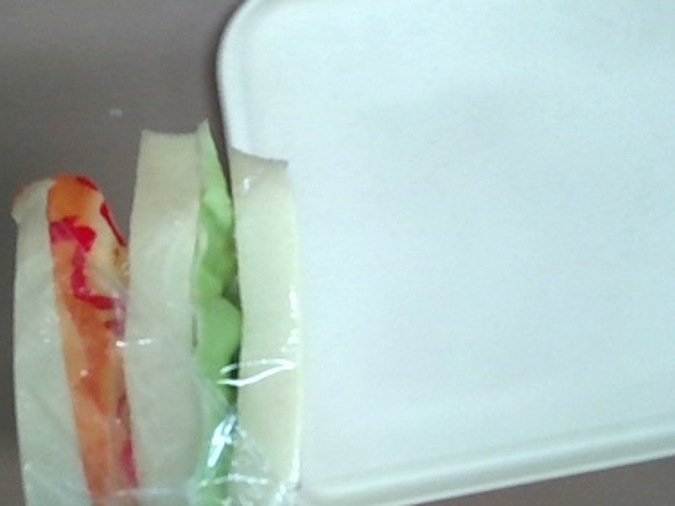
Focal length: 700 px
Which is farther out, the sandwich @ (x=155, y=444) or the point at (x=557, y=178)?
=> point at (x=557, y=178)
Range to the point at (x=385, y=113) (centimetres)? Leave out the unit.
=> 30.8
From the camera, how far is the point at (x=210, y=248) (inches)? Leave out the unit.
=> 4.6
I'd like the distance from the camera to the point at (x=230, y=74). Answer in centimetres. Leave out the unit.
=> 28.2
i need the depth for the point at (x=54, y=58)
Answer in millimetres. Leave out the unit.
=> 271
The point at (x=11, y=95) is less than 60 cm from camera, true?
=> Yes
